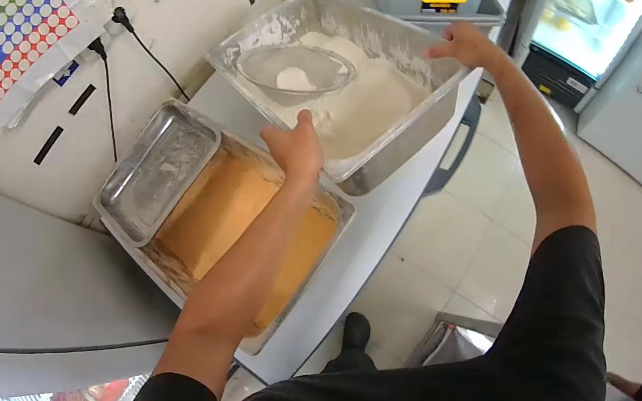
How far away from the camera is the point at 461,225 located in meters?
1.514

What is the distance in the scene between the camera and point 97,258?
716 mm

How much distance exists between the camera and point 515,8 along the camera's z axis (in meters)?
1.581

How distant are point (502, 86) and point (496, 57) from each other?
4.7 cm

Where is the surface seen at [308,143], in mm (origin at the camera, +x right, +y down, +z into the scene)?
(-16, -75, 426)

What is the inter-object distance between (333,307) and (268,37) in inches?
26.22

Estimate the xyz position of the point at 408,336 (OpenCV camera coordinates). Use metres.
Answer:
(0.414, 0.638, 1.409)

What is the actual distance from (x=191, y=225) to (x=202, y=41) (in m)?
0.548

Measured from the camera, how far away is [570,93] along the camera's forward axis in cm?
142.3

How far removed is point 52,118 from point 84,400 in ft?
2.481

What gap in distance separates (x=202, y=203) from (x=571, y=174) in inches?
27.56

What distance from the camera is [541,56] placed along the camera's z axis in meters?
1.386

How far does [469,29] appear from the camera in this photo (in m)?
0.433

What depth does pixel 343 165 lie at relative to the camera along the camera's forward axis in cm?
42.0

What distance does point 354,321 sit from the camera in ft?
4.630

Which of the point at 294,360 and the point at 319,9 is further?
the point at 319,9

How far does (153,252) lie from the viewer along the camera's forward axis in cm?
63.2

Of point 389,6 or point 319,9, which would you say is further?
point 319,9

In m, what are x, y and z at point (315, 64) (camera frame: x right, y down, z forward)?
(-0.009, -0.323, 0.739)

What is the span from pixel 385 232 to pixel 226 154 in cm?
39.6
